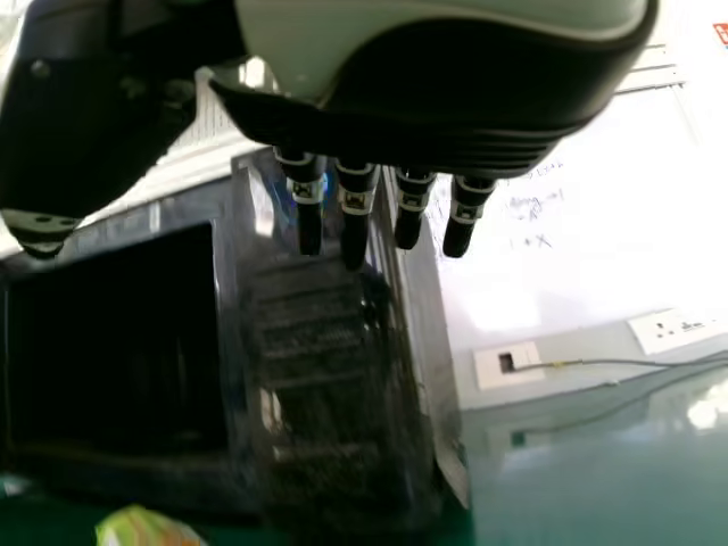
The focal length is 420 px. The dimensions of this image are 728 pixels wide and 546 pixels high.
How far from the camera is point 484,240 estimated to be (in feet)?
2.652

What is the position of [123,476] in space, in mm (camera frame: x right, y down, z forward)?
(-226, 175, 285)

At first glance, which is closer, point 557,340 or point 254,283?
point 254,283

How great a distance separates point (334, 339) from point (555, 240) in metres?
0.648

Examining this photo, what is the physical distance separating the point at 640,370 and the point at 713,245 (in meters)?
0.301

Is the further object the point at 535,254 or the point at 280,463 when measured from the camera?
the point at 535,254

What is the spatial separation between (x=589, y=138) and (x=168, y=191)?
2.530ft

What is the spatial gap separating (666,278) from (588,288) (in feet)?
0.514

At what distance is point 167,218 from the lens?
320 mm

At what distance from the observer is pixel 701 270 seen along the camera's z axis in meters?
0.692

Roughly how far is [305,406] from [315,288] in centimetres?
6.8

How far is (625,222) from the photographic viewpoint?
74.8 cm

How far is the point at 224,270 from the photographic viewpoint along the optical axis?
263mm

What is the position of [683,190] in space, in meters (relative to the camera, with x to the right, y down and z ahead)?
(0.577, -0.152, 0.729)

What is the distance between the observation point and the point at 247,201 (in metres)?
0.261

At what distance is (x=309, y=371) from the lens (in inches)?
9.12

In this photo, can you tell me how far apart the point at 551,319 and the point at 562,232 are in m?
0.168

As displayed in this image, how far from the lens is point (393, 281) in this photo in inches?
9.17

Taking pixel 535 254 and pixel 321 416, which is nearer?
pixel 321 416

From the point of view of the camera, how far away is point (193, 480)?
26.3 centimetres

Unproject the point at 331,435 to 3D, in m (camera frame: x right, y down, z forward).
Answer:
(-0.035, 0.094, 0.224)
